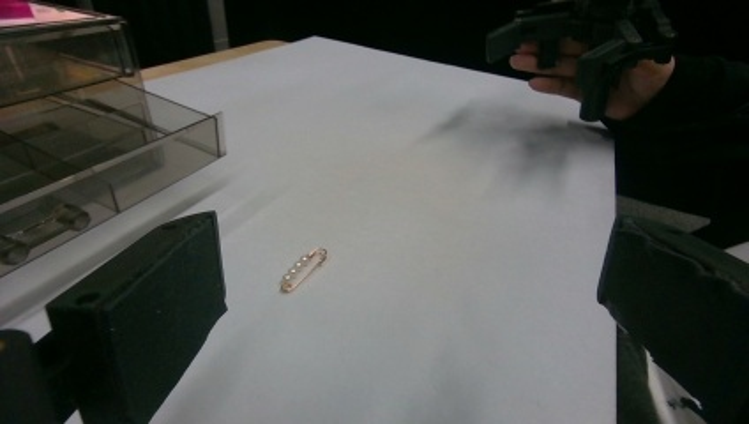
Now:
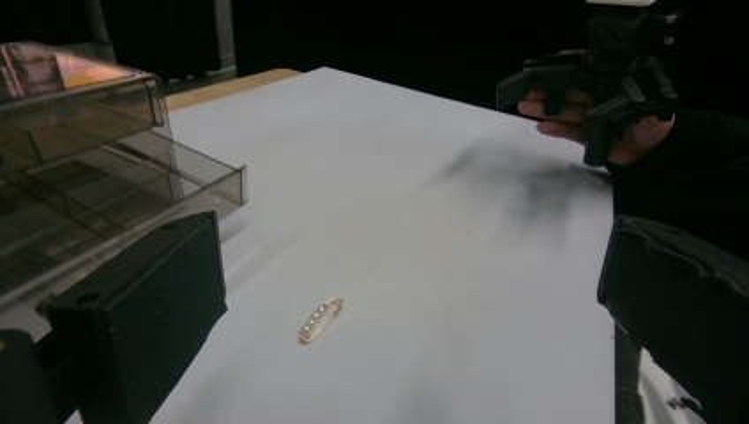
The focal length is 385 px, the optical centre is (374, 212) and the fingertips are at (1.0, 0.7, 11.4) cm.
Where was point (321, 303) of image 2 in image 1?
[304, 254]
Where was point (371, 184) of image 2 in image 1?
[360, 143]
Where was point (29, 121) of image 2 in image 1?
out of view
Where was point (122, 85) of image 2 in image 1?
[79, 26]
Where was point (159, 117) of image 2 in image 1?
[129, 67]
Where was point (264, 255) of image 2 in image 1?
[245, 210]
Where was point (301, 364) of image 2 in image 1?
[282, 314]
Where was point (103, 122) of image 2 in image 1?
[65, 75]
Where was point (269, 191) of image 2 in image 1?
[251, 150]
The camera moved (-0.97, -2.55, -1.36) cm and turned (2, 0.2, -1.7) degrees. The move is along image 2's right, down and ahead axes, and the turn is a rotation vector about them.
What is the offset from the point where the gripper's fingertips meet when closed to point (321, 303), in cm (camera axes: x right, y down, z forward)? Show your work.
Same point in image 1: (304, 254)
Lens distortion: small
With the camera's turn undone = (304, 254) rotated by (-2, -0.2, 1.7) degrees = (301, 266)
Parallax in y = 266 - 303 = -37 px
Pixels from centre = 266 - 212 = 54 px
Depth = (focal length * move down - pixels from centre * move ahead) / parallax = (385 * (-2.55) - 54 * (-1.36)) / (-37) = (-981.75 - (-73.44)) / (-37) = -908.31 / (-37) = 24.5 cm
Right of the camera = (x - centre x) * depth / focal length = (321 - 374) * 24.5 / 385 = -3.4 cm
Down from the camera = (y - centre y) * depth / focal length = (303 - 212) * 24.5 / 385 = 5.8 cm
Offset = (right, down, depth) - fingertips = (-3.4, 5.8, 24.5) - (1.0, 0.7, 11.4) = (-4.4, 5.1, 13.1) cm
If I closed now, would that point be between the fingertips? no
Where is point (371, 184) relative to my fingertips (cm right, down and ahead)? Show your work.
Same point in image 1: (360, 143)
Lens distortion: small
With the camera's turn undone = (360, 143) rotated by (-2, -0.2, 1.7) degrees = (361, 156)
Parallax in y = 156 - 184 = -28 px
Pixels from centre = 156 - 212 = -56 px
Depth = (focal length * move down - pixels from centre * move ahead) / parallax = (385 * (-2.55) - (-56) * (-1.36)) / (-28) = (-981.75 - 76.16) / (-28) = -1057.91 / (-28) = 37.8 cm
Right of the camera = (x - centre x) * depth / focal length = (371 - 374) * 37.8 / 385 = -0.3 cm
Down from the camera = (y - centre y) * depth / focal length = (184 - 212) * 37.8 / 385 = -2.7 cm
Offset = (right, down, depth) - fingertips = (-0.3, -2.7, 37.8) - (1.0, 0.7, 11.4) = (-1.3, -3.4, 26.4) cm
If I closed now, would that point be between the fingertips? no
